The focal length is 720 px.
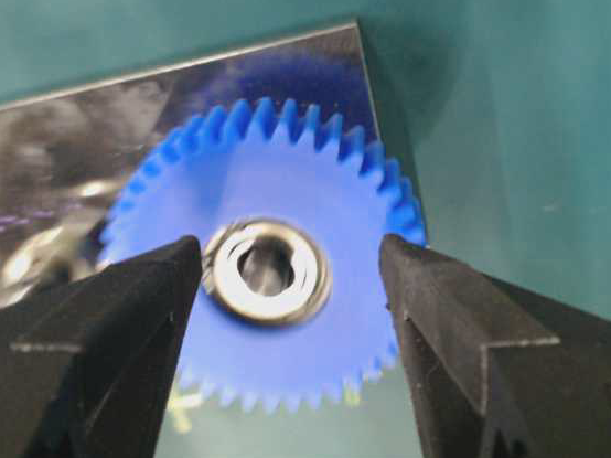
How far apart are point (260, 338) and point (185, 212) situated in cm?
4.1

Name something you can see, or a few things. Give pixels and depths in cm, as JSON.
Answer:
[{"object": "shaft", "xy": [266, 272], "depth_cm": 18.8}]

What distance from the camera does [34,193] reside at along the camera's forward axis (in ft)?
0.768

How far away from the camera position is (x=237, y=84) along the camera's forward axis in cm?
22.2

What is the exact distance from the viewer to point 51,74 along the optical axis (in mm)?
240

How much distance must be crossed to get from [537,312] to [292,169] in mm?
89

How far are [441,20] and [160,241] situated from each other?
115 millimetres

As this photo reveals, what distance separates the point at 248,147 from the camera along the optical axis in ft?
0.583

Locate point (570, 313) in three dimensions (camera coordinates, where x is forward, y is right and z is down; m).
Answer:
(0.102, 0.038, 0.012)

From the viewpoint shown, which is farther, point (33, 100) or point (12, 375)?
point (33, 100)

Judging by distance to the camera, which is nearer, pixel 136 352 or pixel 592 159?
pixel 136 352

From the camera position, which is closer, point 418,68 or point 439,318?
point 439,318

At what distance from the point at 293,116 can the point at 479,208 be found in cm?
9.3

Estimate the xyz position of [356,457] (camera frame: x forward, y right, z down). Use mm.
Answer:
(297, 21, 95)

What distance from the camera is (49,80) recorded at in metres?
0.241

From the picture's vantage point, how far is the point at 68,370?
88 millimetres

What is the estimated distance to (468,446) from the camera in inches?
4.58

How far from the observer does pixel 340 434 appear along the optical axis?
0.293 metres
